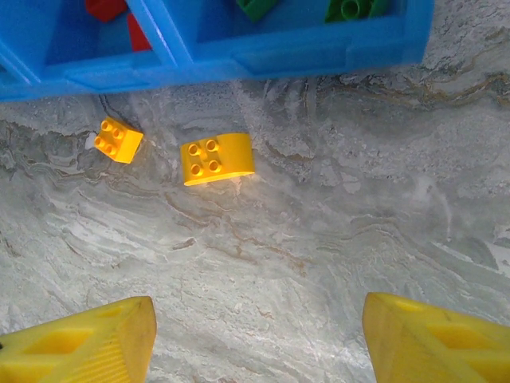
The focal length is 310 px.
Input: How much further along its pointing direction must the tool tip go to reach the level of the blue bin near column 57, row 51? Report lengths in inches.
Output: 8.7 in
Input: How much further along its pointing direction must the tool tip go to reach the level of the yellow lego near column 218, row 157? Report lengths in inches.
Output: 6.3 in
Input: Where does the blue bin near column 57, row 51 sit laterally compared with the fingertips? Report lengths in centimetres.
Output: Left: 17.1 cm
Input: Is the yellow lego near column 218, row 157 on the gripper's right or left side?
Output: Left
